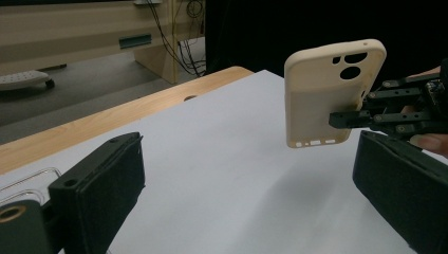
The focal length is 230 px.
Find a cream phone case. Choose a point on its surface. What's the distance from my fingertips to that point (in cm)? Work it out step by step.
Where the fingertips would meet: pixel (244, 142), depth ≈ 11.4 cm
Cream phone case: pixel (332, 71), depth ≈ 21.3 cm
Ahead = object depth - fingertip depth = 21.3 - 11.4 = 9.9 cm
Right of the fingertips ≈ 9.1 cm
Down from the fingertips ≈ -5.9 cm
Distance = sqrt(ahead^2 + right^2 + down^2) = sqrt(9.9^2 + 9.1^2 + (-5.9)^2) = 14.7 cm
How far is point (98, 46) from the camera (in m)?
1.317
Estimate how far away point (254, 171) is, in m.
0.359
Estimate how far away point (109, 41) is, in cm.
134.5
